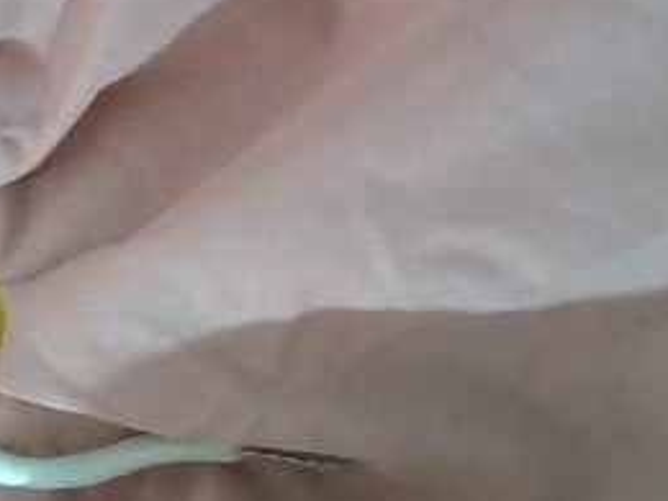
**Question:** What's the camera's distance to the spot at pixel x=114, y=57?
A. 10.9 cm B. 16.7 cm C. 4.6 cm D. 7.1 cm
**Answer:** B

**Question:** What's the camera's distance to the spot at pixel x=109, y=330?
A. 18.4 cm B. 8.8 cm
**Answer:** A

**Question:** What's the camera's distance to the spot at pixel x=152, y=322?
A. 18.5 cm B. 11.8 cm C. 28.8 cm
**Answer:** A

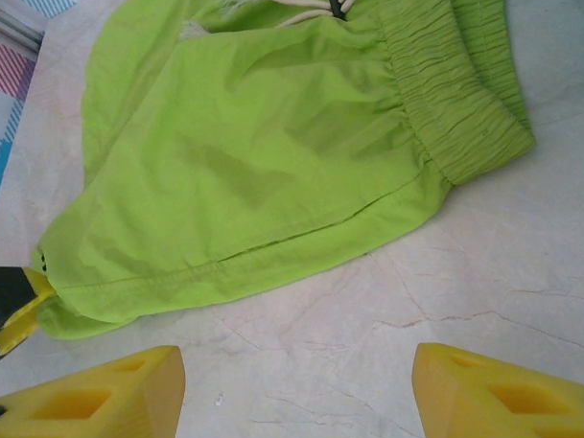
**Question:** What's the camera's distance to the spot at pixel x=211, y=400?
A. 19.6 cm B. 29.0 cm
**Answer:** B

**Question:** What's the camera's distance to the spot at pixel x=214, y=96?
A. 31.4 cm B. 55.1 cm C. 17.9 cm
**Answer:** A

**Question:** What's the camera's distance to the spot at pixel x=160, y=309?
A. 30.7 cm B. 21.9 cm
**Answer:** A

